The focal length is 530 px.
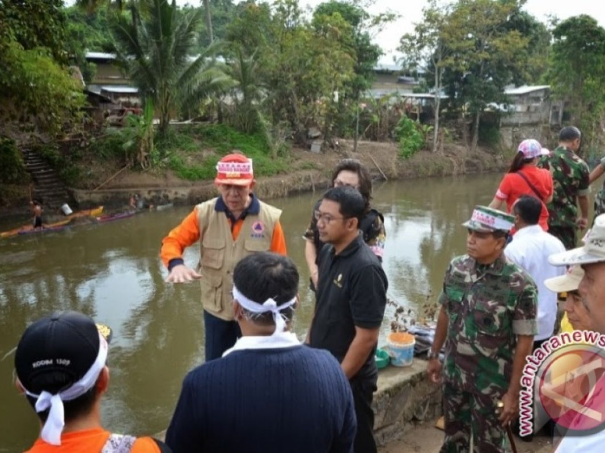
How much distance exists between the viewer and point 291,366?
1.66 metres

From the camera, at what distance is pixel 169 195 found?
17307 millimetres

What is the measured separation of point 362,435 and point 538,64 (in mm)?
25958

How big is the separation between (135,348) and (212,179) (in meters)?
12.0

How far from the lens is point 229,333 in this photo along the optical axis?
11.3 ft

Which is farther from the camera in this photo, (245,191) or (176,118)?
(176,118)

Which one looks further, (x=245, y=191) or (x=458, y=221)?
(x=458, y=221)

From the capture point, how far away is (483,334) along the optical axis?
2.69 m

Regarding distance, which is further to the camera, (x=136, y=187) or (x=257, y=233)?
(x=136, y=187)

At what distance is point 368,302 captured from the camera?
8.14ft

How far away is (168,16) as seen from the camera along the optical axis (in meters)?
16.2

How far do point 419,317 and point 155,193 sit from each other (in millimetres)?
11899

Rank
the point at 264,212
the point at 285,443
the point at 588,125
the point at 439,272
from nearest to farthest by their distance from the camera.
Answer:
the point at 285,443
the point at 264,212
the point at 439,272
the point at 588,125

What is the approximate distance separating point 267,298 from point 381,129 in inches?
990

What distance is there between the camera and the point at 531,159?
457 cm

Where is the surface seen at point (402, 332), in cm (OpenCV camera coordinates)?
(80, 84, 416)

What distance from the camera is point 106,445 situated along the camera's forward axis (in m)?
1.41

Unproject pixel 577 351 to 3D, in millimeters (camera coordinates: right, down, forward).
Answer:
(662, 302, 1261)

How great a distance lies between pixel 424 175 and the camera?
24.2 metres

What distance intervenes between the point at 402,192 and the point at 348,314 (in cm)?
1852

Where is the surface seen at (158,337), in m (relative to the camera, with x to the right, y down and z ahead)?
(-2.04, 1.57, 7.45)

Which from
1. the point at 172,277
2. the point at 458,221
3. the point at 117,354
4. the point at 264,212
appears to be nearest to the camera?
the point at 172,277

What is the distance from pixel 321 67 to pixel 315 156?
3838 mm
